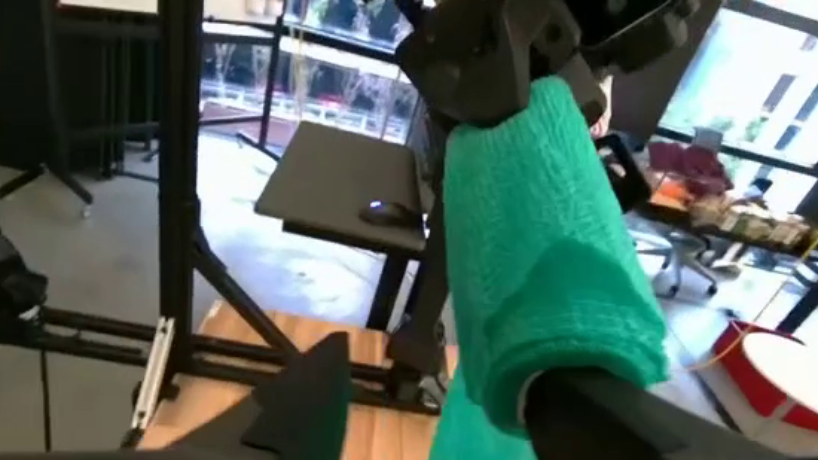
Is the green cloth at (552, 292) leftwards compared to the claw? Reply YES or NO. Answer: NO
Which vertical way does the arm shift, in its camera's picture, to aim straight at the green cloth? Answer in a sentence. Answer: Go up to aim at the green cloth.
